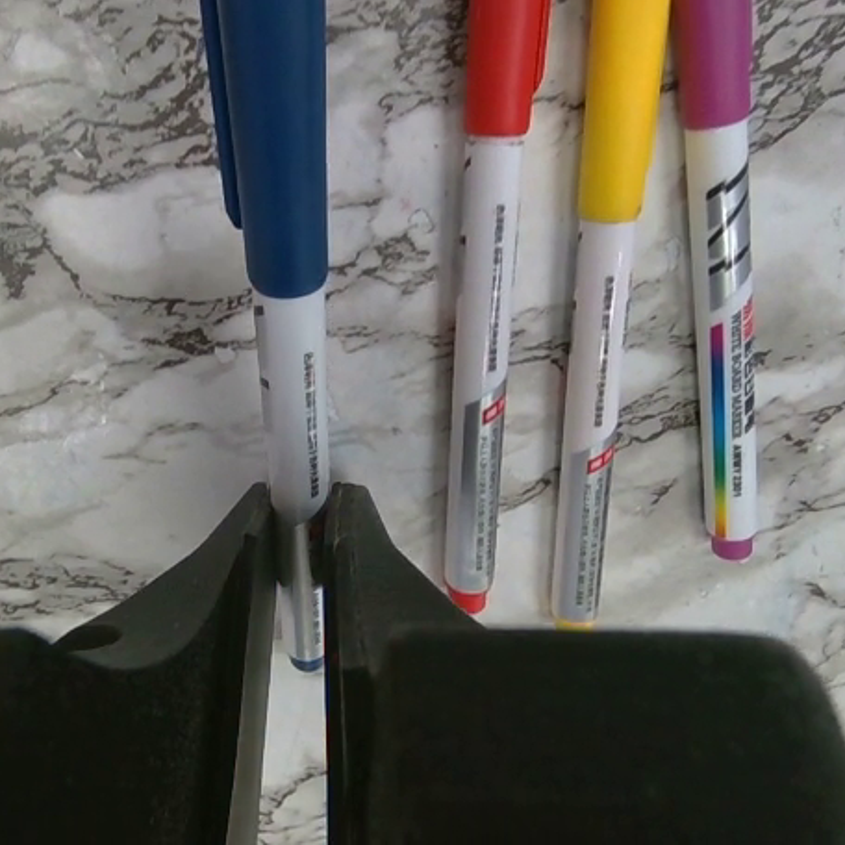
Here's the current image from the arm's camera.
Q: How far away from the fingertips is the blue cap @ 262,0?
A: 0.097 metres
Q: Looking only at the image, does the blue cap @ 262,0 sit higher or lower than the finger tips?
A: higher
